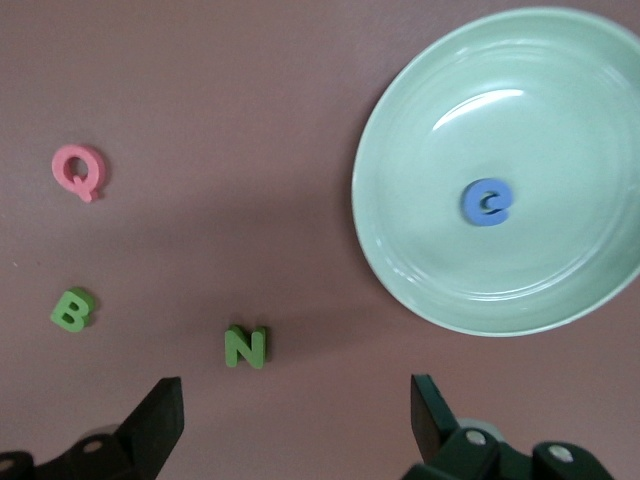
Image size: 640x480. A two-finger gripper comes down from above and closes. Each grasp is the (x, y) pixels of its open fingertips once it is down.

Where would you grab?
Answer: [[463, 235], [504, 163]]

